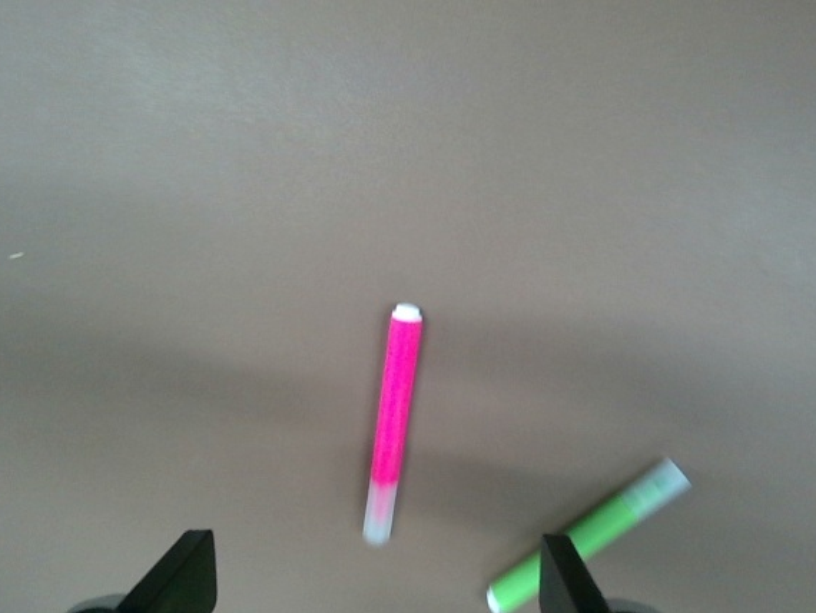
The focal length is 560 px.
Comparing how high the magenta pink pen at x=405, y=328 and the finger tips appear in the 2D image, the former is higher.
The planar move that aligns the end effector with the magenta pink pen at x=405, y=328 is 0.5 centimeters right and 5.5 centimeters up.
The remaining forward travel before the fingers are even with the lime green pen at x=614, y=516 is 13.1 centimeters.
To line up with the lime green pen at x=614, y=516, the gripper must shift right.
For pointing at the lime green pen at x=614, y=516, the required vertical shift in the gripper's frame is down.
